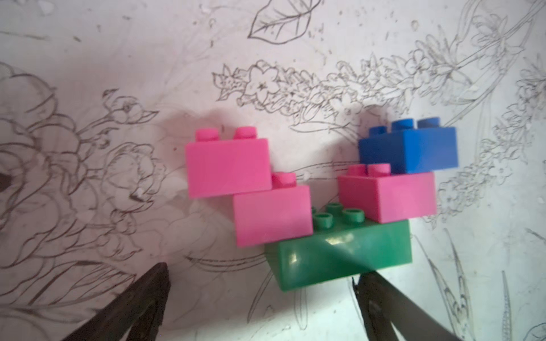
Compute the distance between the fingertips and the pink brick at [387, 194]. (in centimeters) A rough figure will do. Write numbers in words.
Seven centimetres

